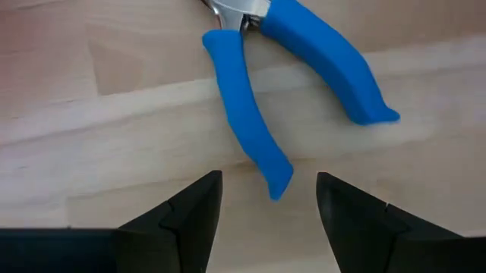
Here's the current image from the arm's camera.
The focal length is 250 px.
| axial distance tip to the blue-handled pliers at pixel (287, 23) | 0.009 m |
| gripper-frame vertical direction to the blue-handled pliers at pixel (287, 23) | up |
